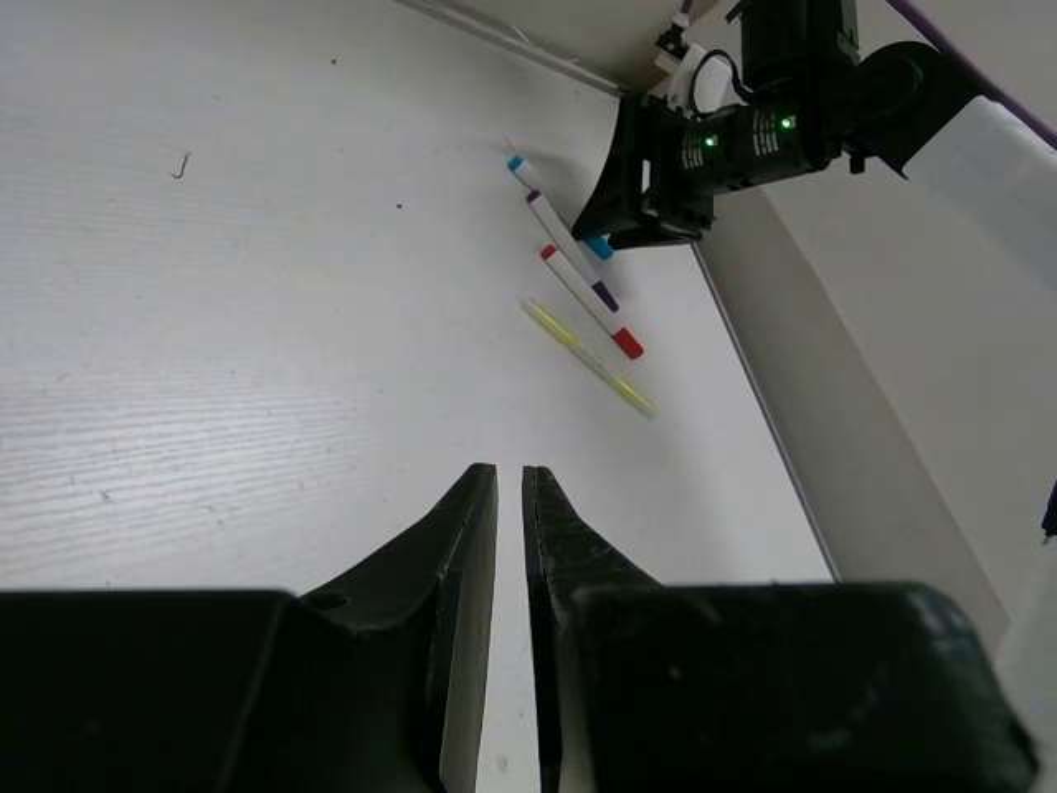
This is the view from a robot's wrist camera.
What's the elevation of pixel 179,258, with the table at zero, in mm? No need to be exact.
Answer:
~0 millimetres.
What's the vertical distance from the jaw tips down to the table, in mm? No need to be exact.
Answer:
~182 millimetres.
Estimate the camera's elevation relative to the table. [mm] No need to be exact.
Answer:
~289 millimetres.
